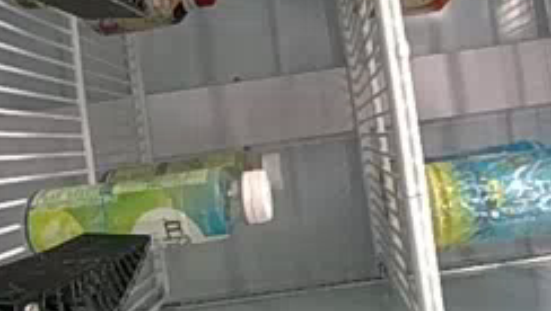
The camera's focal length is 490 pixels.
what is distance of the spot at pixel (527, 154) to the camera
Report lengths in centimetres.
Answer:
35.5
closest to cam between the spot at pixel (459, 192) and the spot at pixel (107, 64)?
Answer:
spot at pixel (459, 192)
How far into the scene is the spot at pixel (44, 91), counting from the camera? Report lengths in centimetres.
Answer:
64.4
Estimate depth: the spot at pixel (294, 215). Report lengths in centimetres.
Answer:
65.2
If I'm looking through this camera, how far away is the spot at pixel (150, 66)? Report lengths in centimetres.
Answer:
66.8
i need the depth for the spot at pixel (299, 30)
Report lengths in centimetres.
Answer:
64.6
